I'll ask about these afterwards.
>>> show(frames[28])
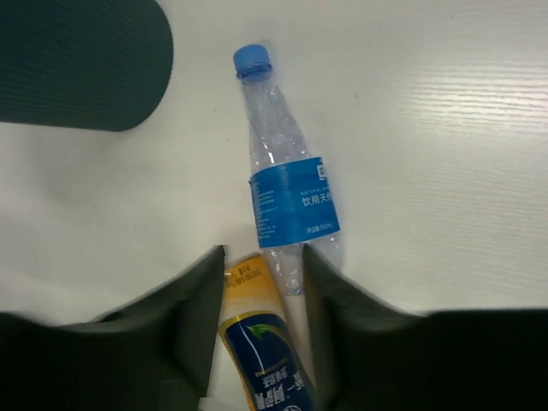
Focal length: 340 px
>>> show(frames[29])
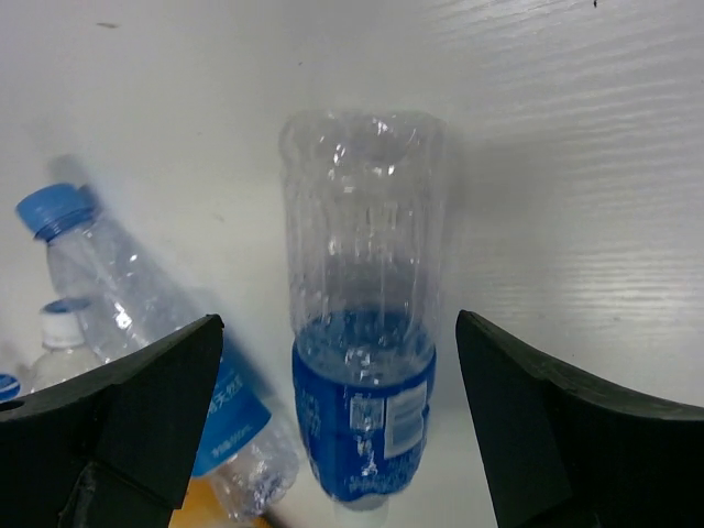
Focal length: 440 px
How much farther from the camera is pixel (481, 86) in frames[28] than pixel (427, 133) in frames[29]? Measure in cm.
7.1 centimeters
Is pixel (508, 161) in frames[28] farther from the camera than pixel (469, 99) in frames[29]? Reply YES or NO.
YES
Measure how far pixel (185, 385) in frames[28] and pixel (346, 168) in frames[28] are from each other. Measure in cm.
about 24.4 centimeters
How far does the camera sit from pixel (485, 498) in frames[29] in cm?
about 24.4 centimeters
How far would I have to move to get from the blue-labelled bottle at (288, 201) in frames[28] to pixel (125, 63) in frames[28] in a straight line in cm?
about 22.0 centimeters
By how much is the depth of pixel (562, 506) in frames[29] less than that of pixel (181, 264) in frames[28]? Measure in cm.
30.0 centimeters
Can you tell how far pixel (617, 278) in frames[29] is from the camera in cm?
about 17.5 centimeters
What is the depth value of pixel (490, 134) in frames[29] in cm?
about 17.0 centimeters
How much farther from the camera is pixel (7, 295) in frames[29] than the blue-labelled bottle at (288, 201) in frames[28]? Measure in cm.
6.1 centimeters
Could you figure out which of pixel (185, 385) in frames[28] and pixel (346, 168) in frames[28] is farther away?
pixel (346, 168) in frames[28]
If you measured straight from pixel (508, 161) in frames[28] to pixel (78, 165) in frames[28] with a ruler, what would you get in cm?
about 46.9 centimeters
